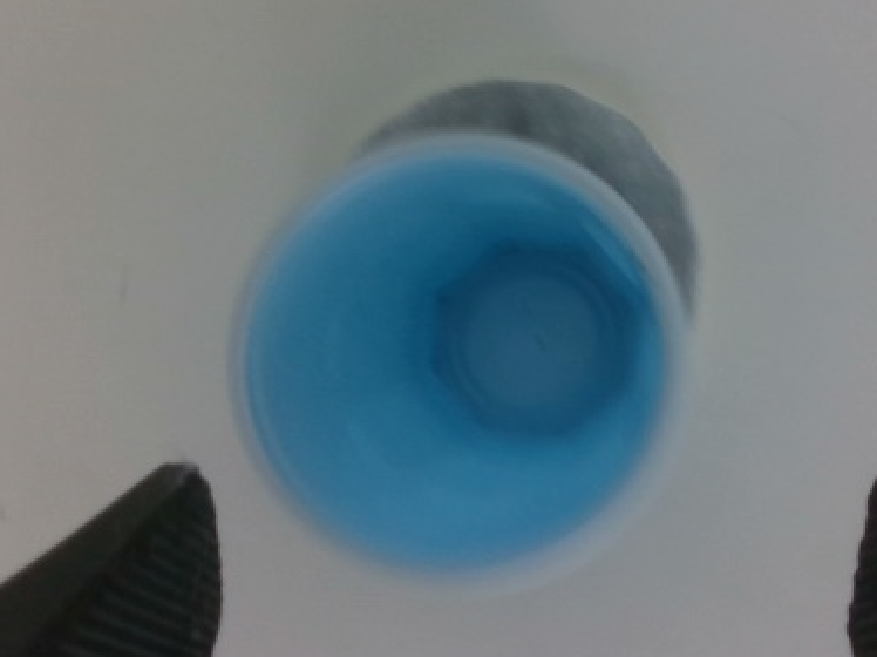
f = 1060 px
Question: how far left-right is the blue cup at [463, 332] relative to the hand
I need it in cm. Reply in plain English.
Answer: 1cm left, more or less.

Question: How far must the end effector move forward until its tips are level with the blue cup at [463, 332] in cm? Reply in plain English.
Answer: Around 12cm forward.

